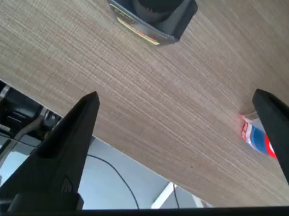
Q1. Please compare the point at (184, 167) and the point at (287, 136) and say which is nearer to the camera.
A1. The point at (287, 136) is closer.

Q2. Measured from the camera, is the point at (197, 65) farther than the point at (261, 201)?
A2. No.

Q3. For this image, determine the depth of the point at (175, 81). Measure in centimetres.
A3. Roughly 25.7 cm.

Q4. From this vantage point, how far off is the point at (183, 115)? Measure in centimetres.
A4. About 27.0 cm from the camera.

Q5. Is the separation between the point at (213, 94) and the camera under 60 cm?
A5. Yes.

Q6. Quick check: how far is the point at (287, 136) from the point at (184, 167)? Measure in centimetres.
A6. The distance is about 22.4 cm.

